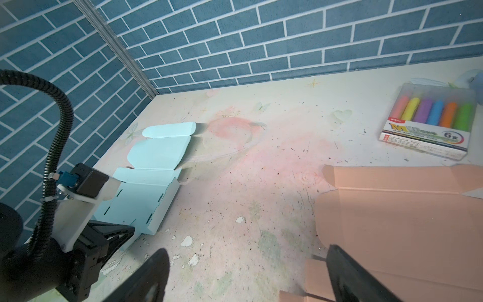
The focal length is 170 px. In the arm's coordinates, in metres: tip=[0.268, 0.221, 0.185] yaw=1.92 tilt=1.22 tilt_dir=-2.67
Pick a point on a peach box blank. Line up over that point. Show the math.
Peach box blank: at (392, 222)
Where the gripper would land: (283, 288)
Offset right in the image ~ 0.149 m
Offset up in the image ~ 0.063 m
Image right, in the arm's axes = (cos(yaw), sin(yaw)) = (cos(1.92), sin(1.92)) = (-0.342, 0.940)
Image up, in the arm's axes = (-sin(yaw), cos(yaw)) = (-0.940, -0.342)
Move = offset right * image right + offset up * image up = 0.149 * (-0.342, 0.940) + 0.063 * (-0.940, -0.342) = (-0.110, 0.119) m
New position = tip + move = (0.268, 0.221) + (-0.110, 0.119) = (0.158, 0.340) m
Distance to move = sqrt((-0.110)**2 + 0.119**2) = 0.162 m
Lined up before moving (within 0.02 m)? 0.162 >= 0.02, so no
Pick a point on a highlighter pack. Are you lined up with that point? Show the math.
Highlighter pack: at (428, 122)
Where the gripper would land: (283, 288)
Offset right in the image ~ 0.262 m
Offset up in the image ~ 0.192 m
Image right, in the arm's axes = (cos(yaw), sin(yaw)) = (cos(1.92), sin(1.92)) = (-0.342, 0.940)
Image up, in the arm's axes = (-sin(yaw), cos(yaw)) = (-0.940, -0.342)
Move = offset right * image right + offset up * image up = 0.262 * (-0.342, 0.940) + 0.192 * (-0.940, -0.342) = (-0.270, 0.181) m
New position = tip + move = (0.268, 0.221) + (-0.270, 0.181) = (-0.002, 0.402) m
Distance to move = sqrt((-0.270)**2 + 0.181**2) = 0.325 m
Lined up (within 0.02 m)? 0.325 >= 0.02, so no
